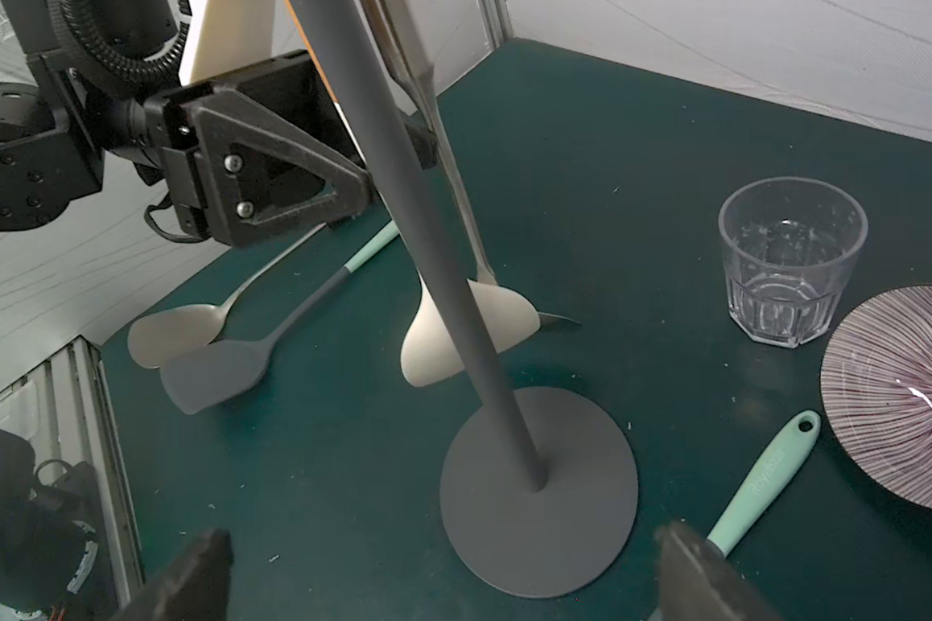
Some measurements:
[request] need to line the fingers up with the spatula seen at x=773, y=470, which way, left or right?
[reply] Right.
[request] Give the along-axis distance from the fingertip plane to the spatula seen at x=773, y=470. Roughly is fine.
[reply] Around 186mm.
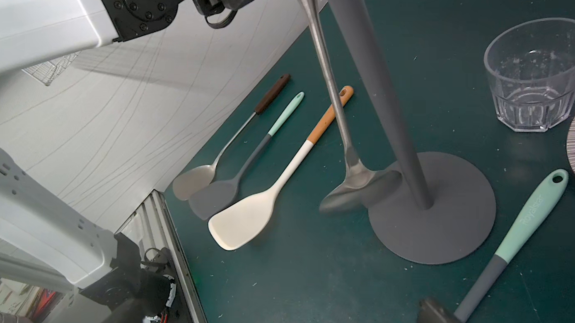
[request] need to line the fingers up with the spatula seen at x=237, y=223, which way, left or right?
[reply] Left.
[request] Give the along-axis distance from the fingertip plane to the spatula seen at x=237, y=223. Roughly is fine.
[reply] Around 314mm.
